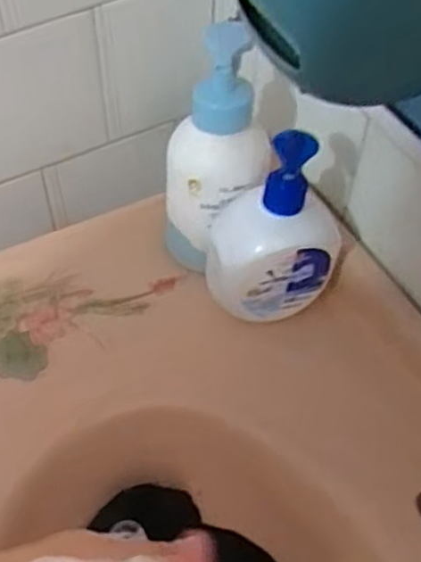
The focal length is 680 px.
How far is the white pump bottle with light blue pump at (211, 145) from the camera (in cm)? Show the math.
Endpoints: (250, 31), (172, 256)
Real size ≈ 19.3 cm
Size in pixels = √((250 − 172)² + (256 − 31)²) = 238 px
Depth = focal length × real size / size in pixels = 680 × 19.3 / 238 = 55.1 cm
